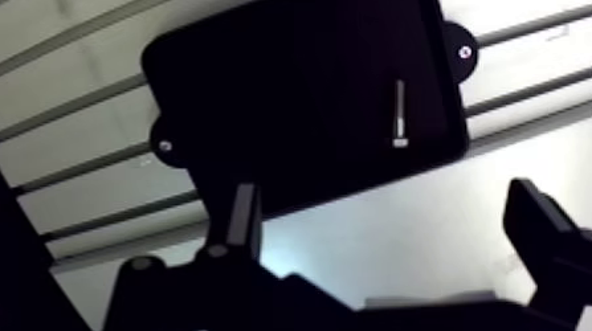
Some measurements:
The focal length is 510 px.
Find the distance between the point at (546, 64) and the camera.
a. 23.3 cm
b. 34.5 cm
b. 34.5 cm
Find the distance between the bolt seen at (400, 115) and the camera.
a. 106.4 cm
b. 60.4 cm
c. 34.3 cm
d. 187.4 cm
c. 34.3 cm
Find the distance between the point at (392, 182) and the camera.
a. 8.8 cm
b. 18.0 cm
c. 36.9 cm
c. 36.9 cm
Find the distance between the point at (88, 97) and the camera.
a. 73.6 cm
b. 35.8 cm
b. 35.8 cm
